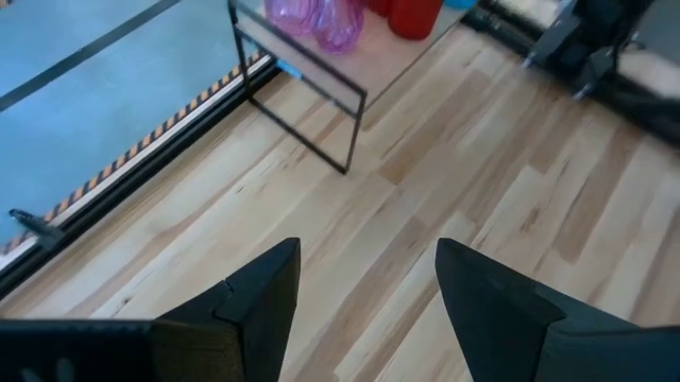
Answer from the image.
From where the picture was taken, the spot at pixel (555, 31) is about 607 mm away.
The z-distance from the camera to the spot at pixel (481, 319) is 80 mm.
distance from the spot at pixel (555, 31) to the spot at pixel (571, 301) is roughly 708 mm
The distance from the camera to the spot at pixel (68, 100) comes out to 1507 mm.
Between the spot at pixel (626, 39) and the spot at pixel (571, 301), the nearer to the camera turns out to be the spot at pixel (571, 301).
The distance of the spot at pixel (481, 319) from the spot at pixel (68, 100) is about 1945 mm.
